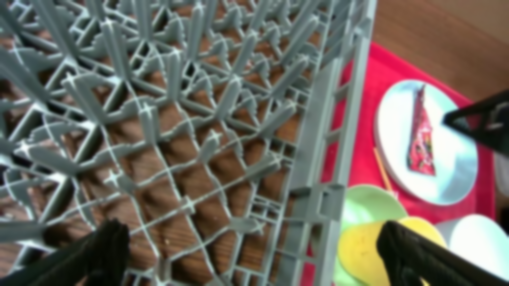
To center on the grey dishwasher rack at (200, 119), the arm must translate left.
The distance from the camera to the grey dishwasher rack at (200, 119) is 0.264 meters.
